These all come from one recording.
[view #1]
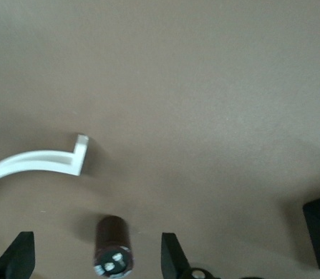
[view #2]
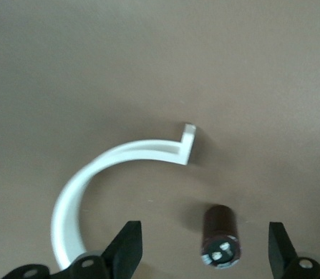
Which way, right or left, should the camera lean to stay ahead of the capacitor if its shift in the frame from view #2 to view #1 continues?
left
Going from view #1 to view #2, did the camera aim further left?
yes
